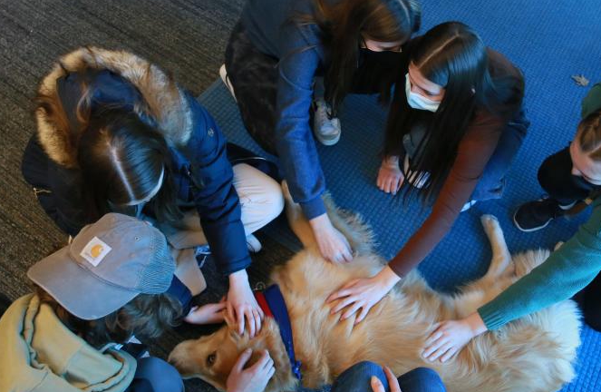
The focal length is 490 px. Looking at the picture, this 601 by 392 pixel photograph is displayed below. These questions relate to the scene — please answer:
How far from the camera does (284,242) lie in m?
1.87

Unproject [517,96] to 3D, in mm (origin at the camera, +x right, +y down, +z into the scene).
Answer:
(648, -297, 1434)

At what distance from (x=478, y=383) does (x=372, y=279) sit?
425 millimetres

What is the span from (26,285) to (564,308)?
1811 mm

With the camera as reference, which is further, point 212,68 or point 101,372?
point 212,68

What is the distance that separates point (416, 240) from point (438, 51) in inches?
23.4

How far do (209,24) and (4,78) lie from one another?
0.93 m

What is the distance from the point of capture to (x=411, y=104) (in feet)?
4.61

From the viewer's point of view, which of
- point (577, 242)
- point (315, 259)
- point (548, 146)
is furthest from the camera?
point (548, 146)

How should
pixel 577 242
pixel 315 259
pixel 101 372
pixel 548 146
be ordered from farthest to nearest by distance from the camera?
pixel 548 146
pixel 315 259
pixel 577 242
pixel 101 372

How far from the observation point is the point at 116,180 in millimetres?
1073

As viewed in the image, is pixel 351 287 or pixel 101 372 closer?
pixel 101 372

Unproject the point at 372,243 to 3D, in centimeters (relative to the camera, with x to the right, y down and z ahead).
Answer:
(27, 18, 182)

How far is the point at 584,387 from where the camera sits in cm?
165

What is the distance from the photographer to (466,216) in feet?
6.22

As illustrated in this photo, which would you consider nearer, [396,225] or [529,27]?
[396,225]

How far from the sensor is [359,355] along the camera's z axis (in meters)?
1.51

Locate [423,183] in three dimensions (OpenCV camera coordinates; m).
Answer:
(0.44, -0.04, 1.73)

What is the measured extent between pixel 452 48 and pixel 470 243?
91 cm

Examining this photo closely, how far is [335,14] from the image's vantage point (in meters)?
1.30

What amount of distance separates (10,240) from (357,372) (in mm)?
1355

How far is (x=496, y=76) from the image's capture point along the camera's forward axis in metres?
1.39

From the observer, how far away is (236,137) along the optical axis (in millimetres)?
2046
